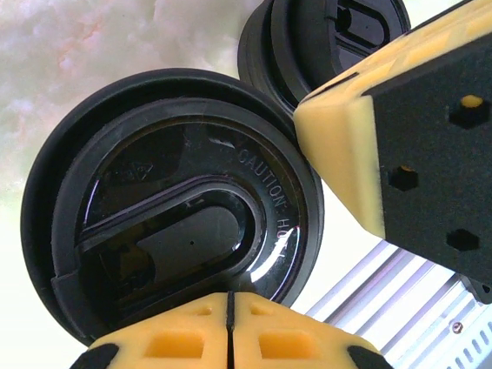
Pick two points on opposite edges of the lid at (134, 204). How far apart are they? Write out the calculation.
Real size ≈ 7.9 cm
Endpoints: (22, 226), (311, 170)
Size in the image = √((311 - 22)² + (226 - 170)²) = 294 px
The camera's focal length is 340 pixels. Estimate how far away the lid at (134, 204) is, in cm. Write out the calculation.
Distance from the camera = focal length · real size / size in the image = 340 · 7.9 / 294 = 9.1 cm
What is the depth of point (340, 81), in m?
0.09
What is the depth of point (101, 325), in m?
0.08
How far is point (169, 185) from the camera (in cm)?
8.9
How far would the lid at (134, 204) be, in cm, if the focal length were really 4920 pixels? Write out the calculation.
Distance from the camera = focal length · real size / size in the image = 4920 · 7.9 / 294 = 132.2 cm
